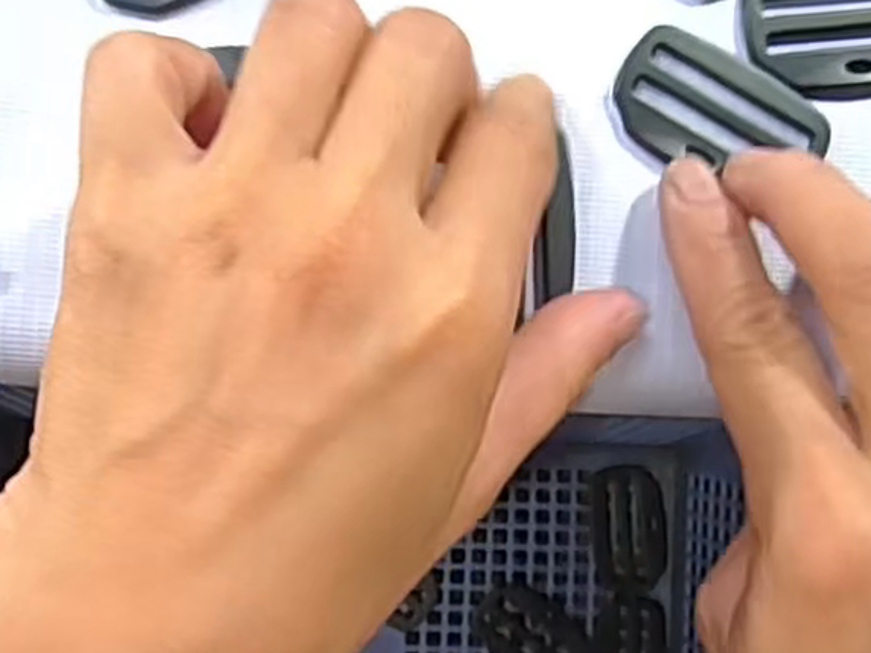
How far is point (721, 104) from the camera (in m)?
0.225
